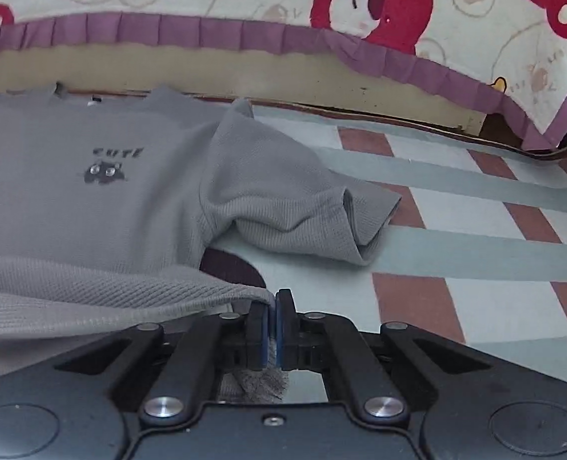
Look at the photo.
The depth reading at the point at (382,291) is 279 mm.
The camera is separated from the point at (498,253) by 329 mm.
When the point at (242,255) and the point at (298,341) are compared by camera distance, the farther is the point at (242,255).
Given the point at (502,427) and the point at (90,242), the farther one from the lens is the point at (90,242).
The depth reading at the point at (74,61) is 460 mm.
